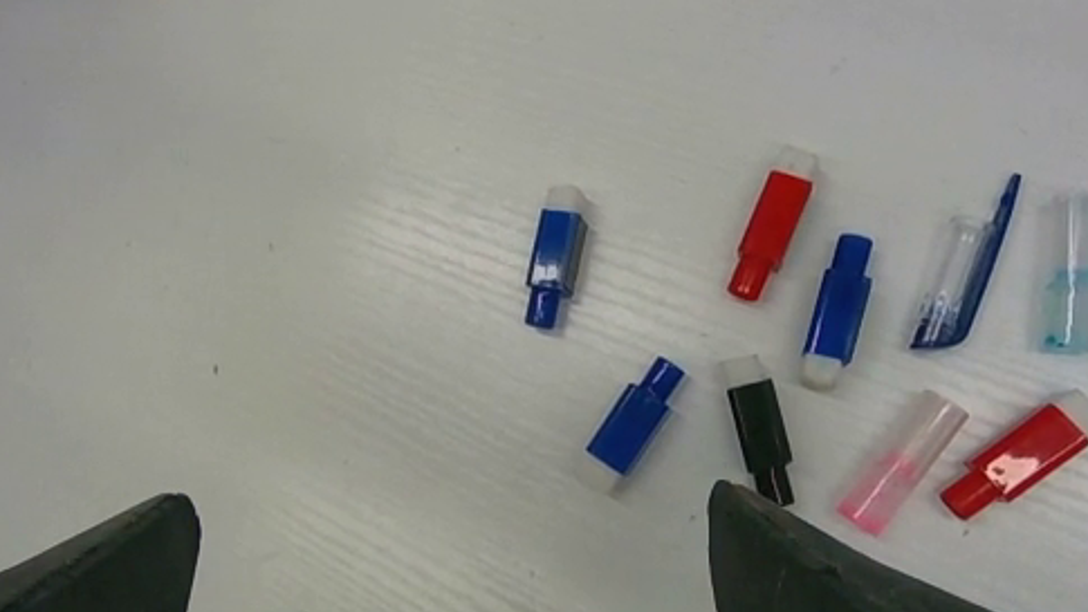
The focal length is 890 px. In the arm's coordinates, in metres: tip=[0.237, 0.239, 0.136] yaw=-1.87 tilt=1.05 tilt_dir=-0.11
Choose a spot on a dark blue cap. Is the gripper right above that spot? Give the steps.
Dark blue cap: pixel (633, 422)
Going straight down, the gripper lands at: (585, 517)
Offset right in the picture ≈ 0.016 m
Offset up in the picture ≈ 0.025 m
Picture right, in the arm's axes = (cos(yaw), sin(yaw)) = (cos(-1.87), sin(-1.87)) = (-0.295, -0.956)
Picture up, in the arm's axes = (-sin(yaw), cos(yaw)) = (0.956, -0.295)
Move = offset right × picture right + offset up × picture up = 0.016 × (-0.295, -0.956) + 0.025 × (0.956, -0.295) = (0.019, -0.023) m
Goal = tip + move = (0.237, 0.239) + (0.019, -0.023) = (0.256, 0.216) m
Distance to move = √(0.019² + (-0.023)²) = 0.030 m
Lined up (within 0.02 m)? 0.030 ≥ 0.02, so no
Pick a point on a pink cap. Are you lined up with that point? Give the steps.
Pink cap: pixel (932, 422)
Going straight down, the gripper lands at: (585, 517)
Offset right in the picture ≈ 0.091 m
Offset up in the picture ≈ 0.022 m
Picture right, in the arm's axes = (cos(yaw), sin(yaw)) = (cos(-1.87), sin(-1.87)) = (-0.295, -0.956)
Picture up, in the arm's axes = (-sin(yaw), cos(yaw)) = (0.956, -0.295)
Move = offset right × picture right + offset up × picture up = 0.091 × (-0.295, -0.956) + 0.022 × (0.956, -0.295) = (-0.006, -0.093) m
Goal = tip + move = (0.237, 0.239) + (-0.006, -0.093) = (0.231, 0.146) m
Distance to move = √((-0.006)² + (-0.093)²) = 0.093 m
Lined up (within 0.02 m)? 0.093 ≥ 0.02, so no
